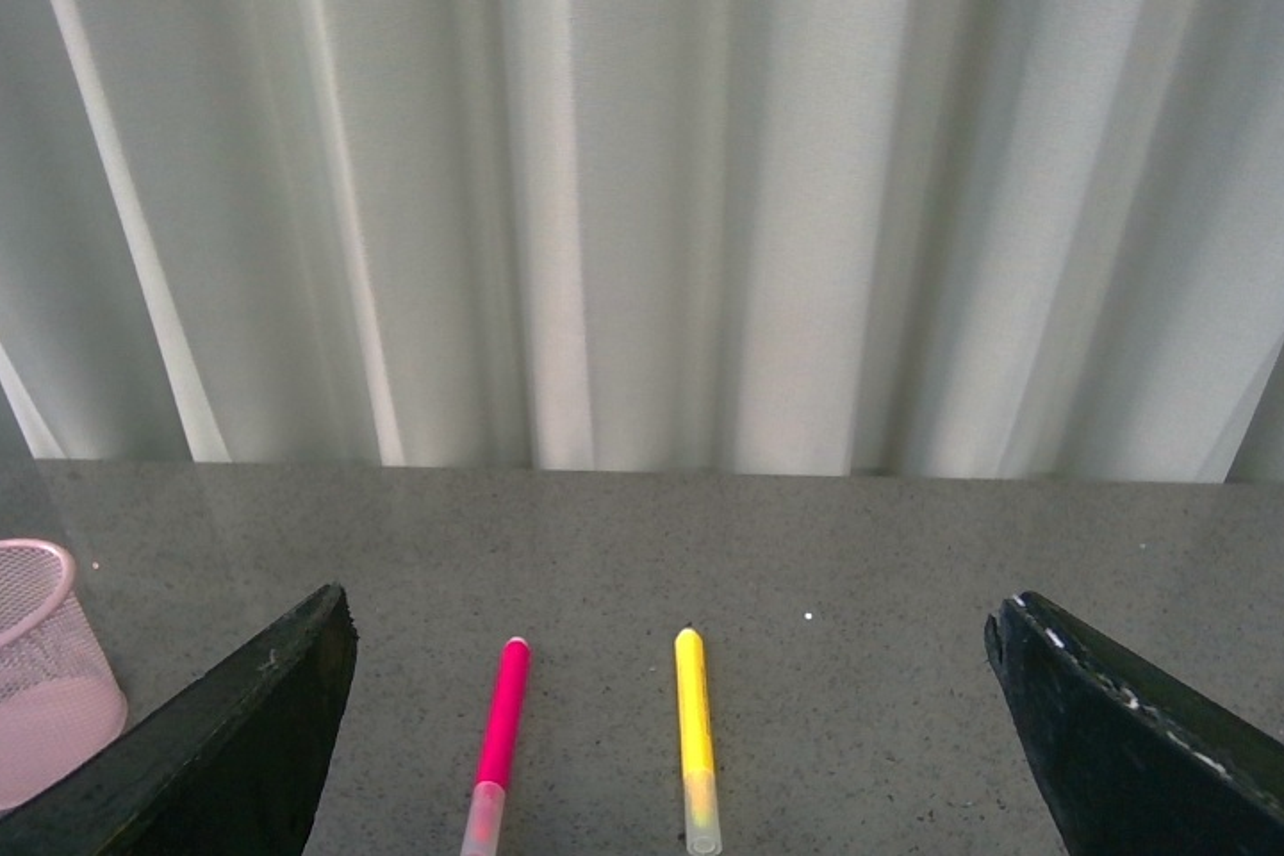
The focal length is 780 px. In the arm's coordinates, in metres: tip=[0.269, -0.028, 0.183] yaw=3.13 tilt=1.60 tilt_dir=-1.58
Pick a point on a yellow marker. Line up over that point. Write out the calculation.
Yellow marker: pixel (705, 789)
Where the gripper would land: below the image
Error right in the image ≈ 0.035 m
Error up in the image ≈ 0.172 m
Image right, in the arm's axes = (cos(yaw), sin(yaw)) = (cos(3.13), sin(3.13)) = (-1.000, 0.012)
Image up, in the arm's axes = (-sin(yaw), cos(yaw)) = (-0.012, -1.000)
Move = error right × image right + error up × image up = 0.035 × (-1.000, 0.012) + 0.172 × (-0.012, -1.000) = (-0.037, -0.172) m
Target = tip + move = (0.269, -0.028) + (-0.037, -0.172) = (0.232, -0.200) m
Distance to move = √((-0.037)² + (-0.172)²) = 0.176 m
Already lined up (within 0.02 m)? 0.176 ≥ 0.02, so no
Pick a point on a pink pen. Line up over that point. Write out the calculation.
Pink pen: pixel (484, 821)
Where the gripper would land: below the image
Error right in the image ≈ -0.069 m
Error up in the image ≈ 0.155 m
Image right, in the arm's axes = (cos(yaw), sin(yaw)) = (cos(3.13), sin(3.13)) = (-1.000, 0.012)
Image up, in the arm's axes = (-sin(yaw), cos(yaw)) = (-0.012, -1.000)
Move = error right × image right + error up × image up = -0.069 × (-1.000, 0.012) + 0.155 × (-0.012, -1.000) = (0.067, -0.156) m
Target = tip + move = (0.269, -0.028) + (0.067, -0.156) = (0.336, -0.184) m
Distance to move = √(0.067² + (-0.156)²) = 0.170 m
Already lined up (within 0.02 m)? 0.170 ≥ 0.02, so no
